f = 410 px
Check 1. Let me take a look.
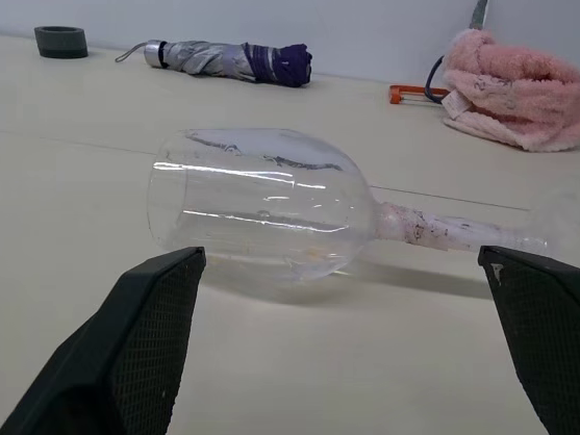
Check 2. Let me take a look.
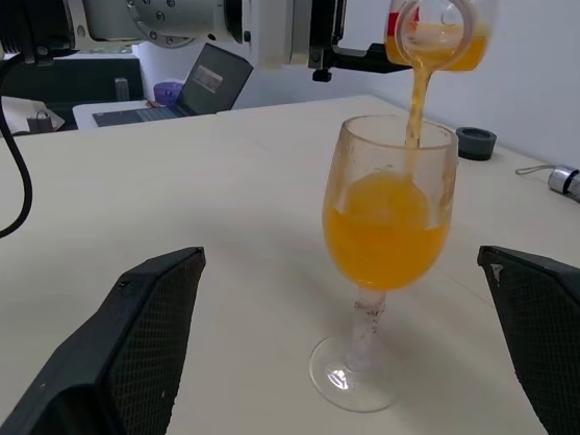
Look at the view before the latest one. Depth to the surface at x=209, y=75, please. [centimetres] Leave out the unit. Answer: 55.1
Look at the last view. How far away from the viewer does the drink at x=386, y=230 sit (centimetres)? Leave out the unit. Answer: 19.3
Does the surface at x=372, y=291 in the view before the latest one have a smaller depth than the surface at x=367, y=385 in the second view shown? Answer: yes
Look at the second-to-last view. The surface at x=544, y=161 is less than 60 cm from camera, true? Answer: yes
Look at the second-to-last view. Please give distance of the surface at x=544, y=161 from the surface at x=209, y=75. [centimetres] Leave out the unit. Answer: 41.0
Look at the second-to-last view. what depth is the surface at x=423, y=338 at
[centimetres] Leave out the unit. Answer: 16.4
